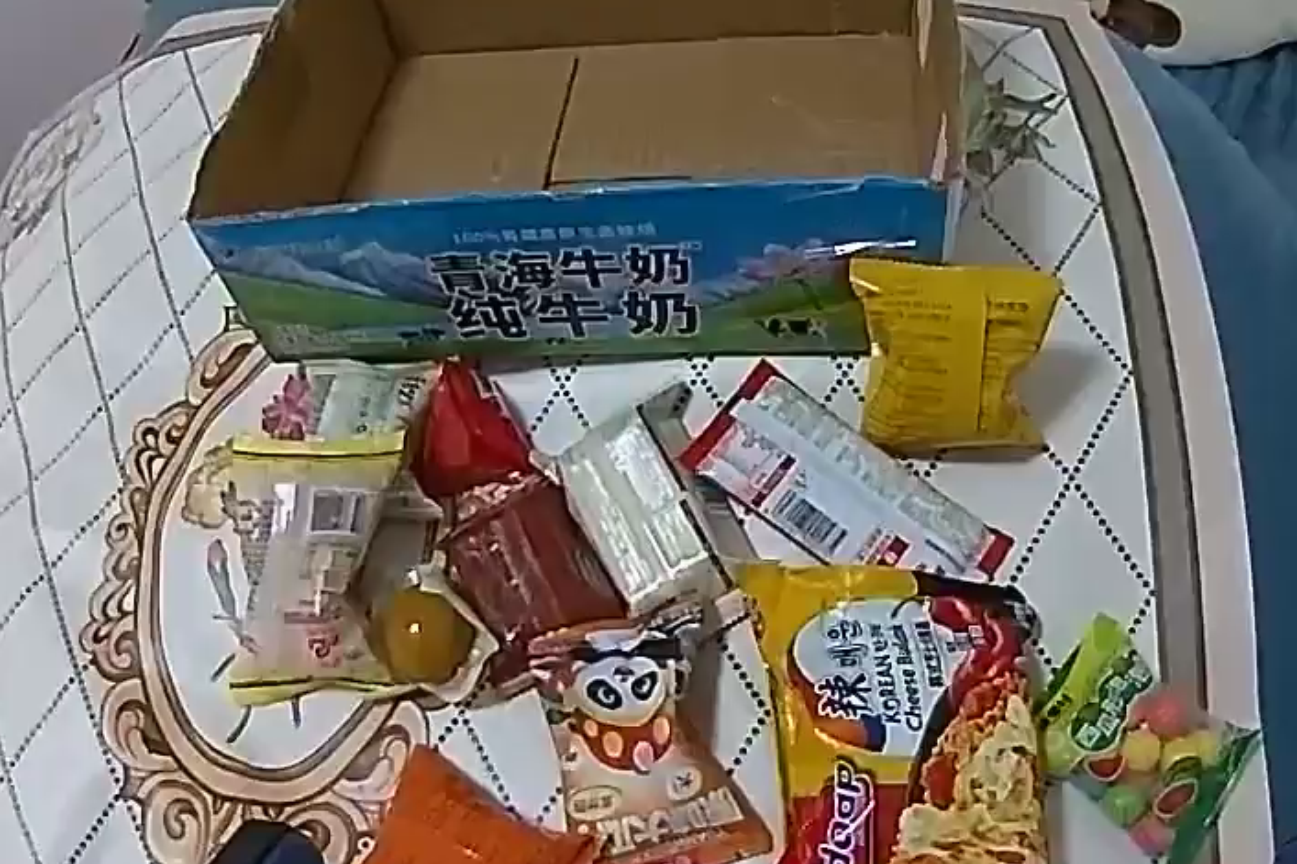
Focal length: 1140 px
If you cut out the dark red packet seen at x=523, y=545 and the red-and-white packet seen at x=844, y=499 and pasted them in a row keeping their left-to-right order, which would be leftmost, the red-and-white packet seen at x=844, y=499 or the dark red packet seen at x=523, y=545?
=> the dark red packet
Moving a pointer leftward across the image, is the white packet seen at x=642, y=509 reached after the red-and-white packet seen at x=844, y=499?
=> yes
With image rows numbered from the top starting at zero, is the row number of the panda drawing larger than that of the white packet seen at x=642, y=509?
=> yes
